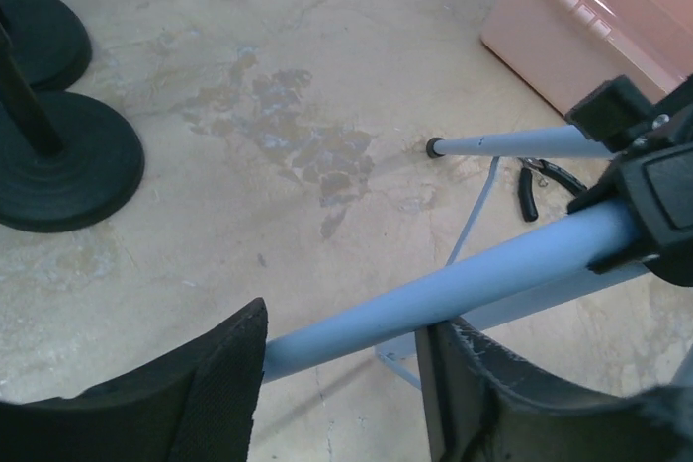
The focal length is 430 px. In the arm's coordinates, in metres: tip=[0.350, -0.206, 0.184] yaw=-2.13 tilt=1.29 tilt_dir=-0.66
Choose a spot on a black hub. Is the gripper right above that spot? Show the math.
Black hub: pixel (51, 194)
Where the gripper would land: (283, 370)
Error right in the picture: about -0.164 m
Error up in the picture: about 0.102 m
Picture right, in the arm's axes = (cos(yaw), sin(yaw)) = (cos(-2.13), sin(-2.13)) = (-0.531, -0.848)
Picture up, in the arm's axes = (-sin(yaw), cos(yaw)) = (0.848, -0.531)
Move = error right * picture right + error up * picture up = -0.164 * (-0.531, -0.848) + 0.102 * (0.848, -0.531) = (0.174, 0.085) m
Target = tip + move = (0.350, -0.206) + (0.174, 0.085) = (0.524, -0.121) m
Distance to move = sqrt(0.174^2 + 0.085^2) = 0.194 m
Lined up (within 0.02 m)? 0.194 >= 0.02, so no
